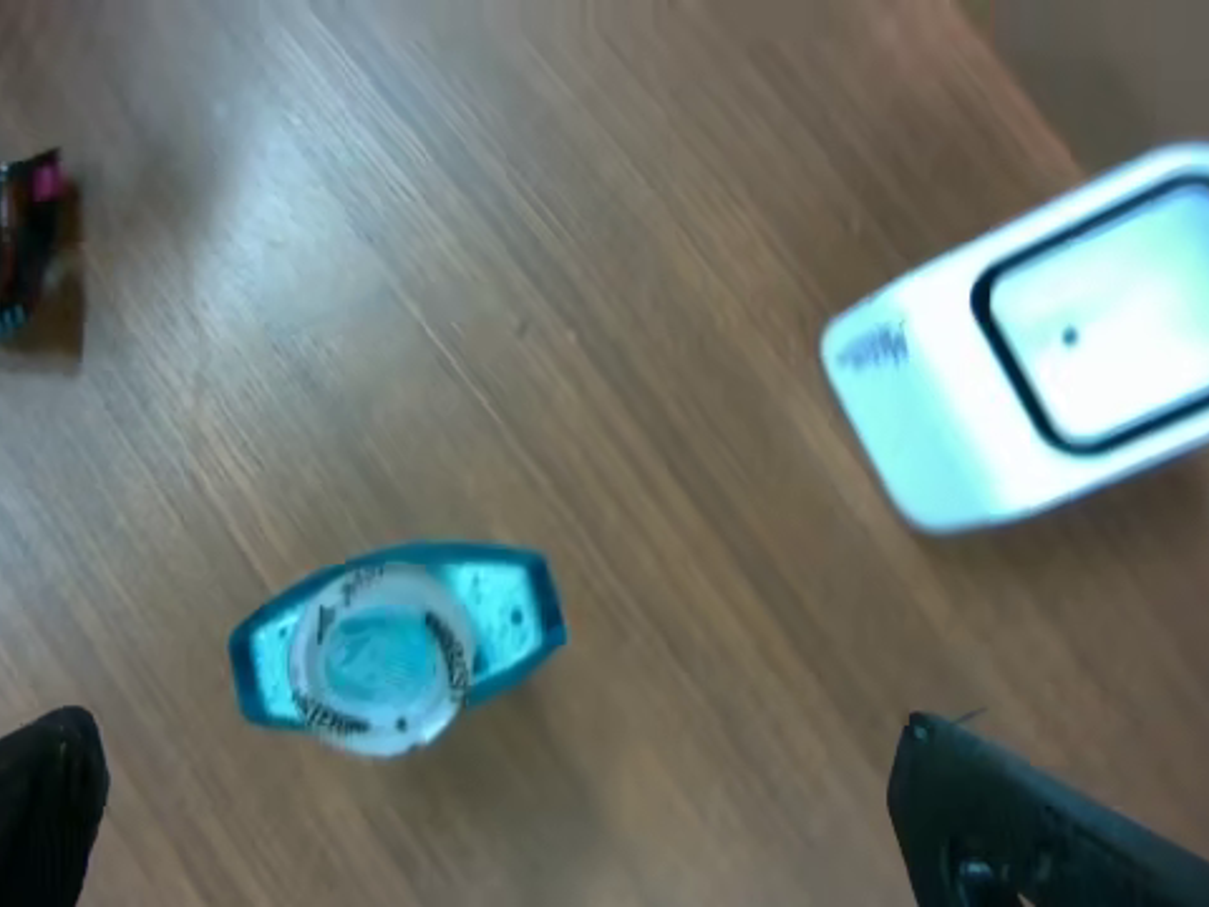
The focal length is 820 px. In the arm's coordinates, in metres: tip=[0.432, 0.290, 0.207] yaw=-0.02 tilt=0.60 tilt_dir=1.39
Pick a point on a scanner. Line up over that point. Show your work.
Scanner: at (1086, 331)
Going straight down, the gripper lands at: (440, 636)
Error right in the picture ≈ 0.206 m
Error up in the picture ≈ 0.101 m
Picture right, in the arm's axes = (cos(yaw), sin(yaw)) = (cos(-0.02), sin(-0.02)) = (1.000, -0.020)
Picture up, in the arm's axes = (-sin(yaw), cos(yaw)) = (0.020, 1.000)
Move = error right × picture right + error up × picture up = 0.206 × (1.000, -0.020) + 0.101 × (0.020, 1.000) = (0.208, 0.097) m
New position = tip + move = (0.432, 0.290) + (0.208, 0.097) = (0.640, 0.387) m
Distance to move = √(0.208² + 0.097²) = 0.230 m
Lined up already (within 0.02 m)? 0.230 ≥ 0.02, so no
